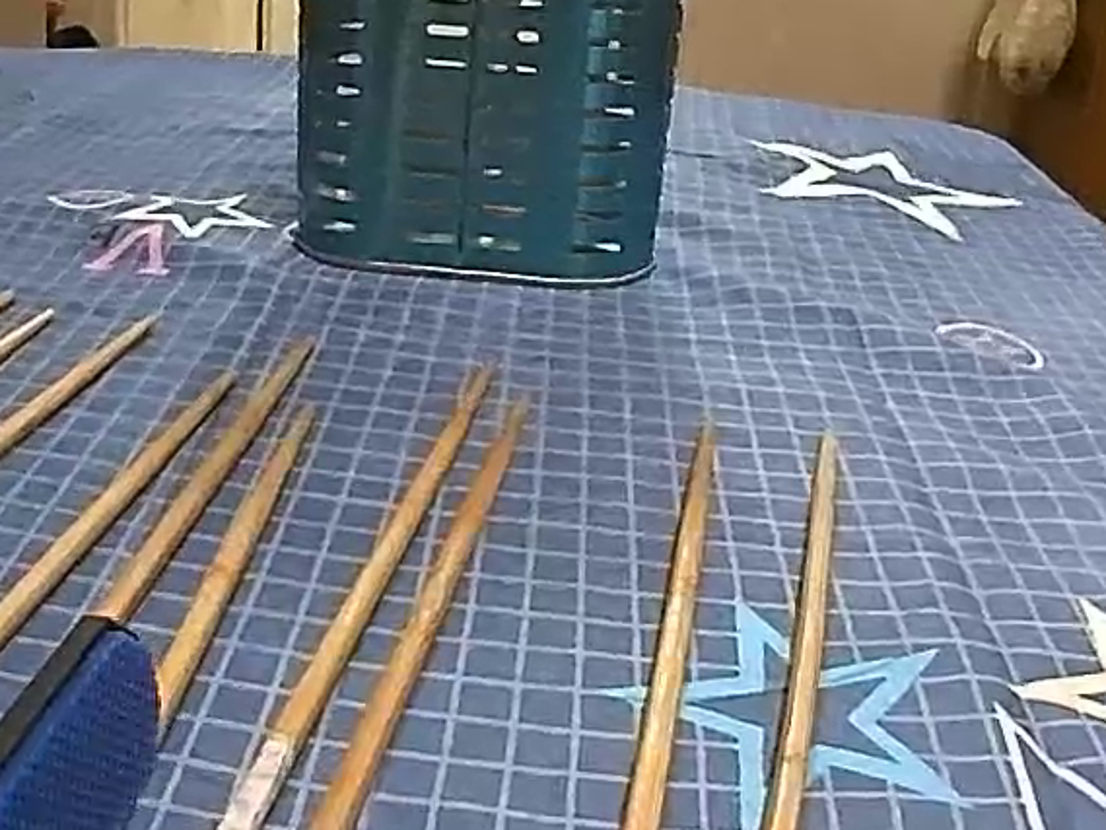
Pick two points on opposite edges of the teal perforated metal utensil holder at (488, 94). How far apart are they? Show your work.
Physical span ≈ 14.6 cm
Opposite edges: (296, 74), (675, 88)
Span in the image = √((675 − 296)² + (88 − 74)²) = 379 px
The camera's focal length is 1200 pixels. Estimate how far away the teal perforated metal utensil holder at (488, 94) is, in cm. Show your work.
Depth = focal length × physical span / span in the image = 1200 × 14.6 / 379 = 46.2 cm
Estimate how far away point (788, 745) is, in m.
0.229
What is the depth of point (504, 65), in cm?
43.4
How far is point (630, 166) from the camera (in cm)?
45.5
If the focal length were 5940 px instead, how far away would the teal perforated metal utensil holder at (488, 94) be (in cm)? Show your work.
Depth = focal length × physical span / span in the image = 5940 × 14.6 / 379 = 228.8 cm
